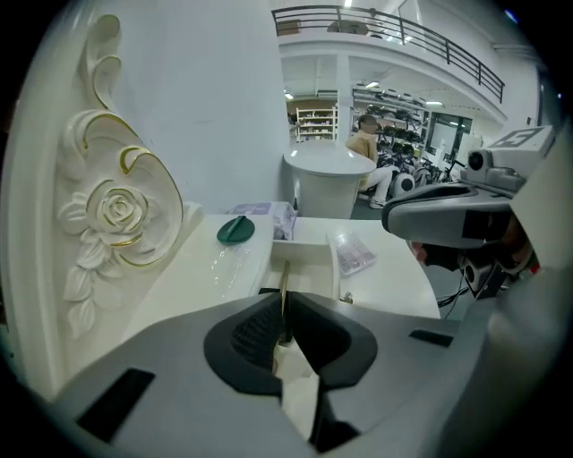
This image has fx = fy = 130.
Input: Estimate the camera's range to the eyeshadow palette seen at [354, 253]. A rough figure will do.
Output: 25 centimeters.
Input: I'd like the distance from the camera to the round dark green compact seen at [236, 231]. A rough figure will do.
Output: 18 centimeters.
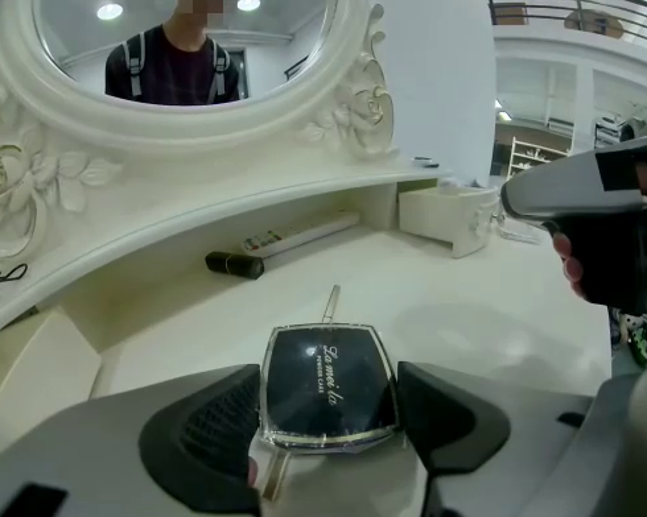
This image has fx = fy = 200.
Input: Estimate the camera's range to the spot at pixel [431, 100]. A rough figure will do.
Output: 48 centimeters.
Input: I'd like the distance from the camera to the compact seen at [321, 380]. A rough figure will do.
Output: 9 centimeters.
